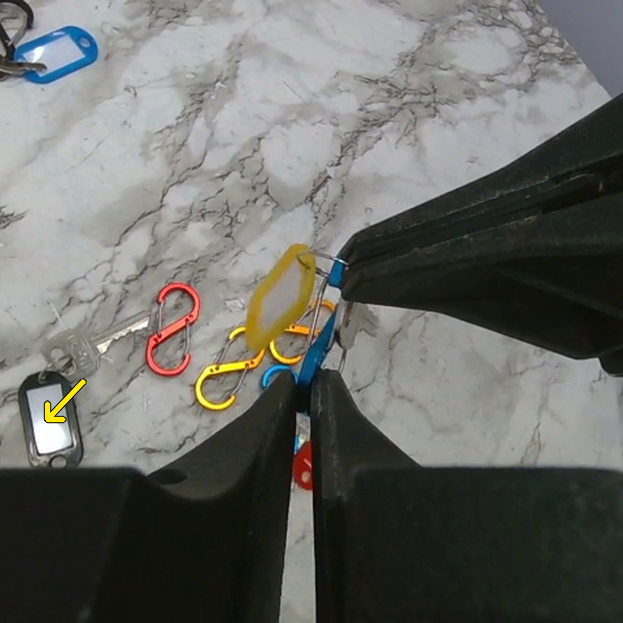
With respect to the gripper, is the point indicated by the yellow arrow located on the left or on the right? The answer is left.
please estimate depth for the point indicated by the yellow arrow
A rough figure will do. Somewhere near 9 inches.
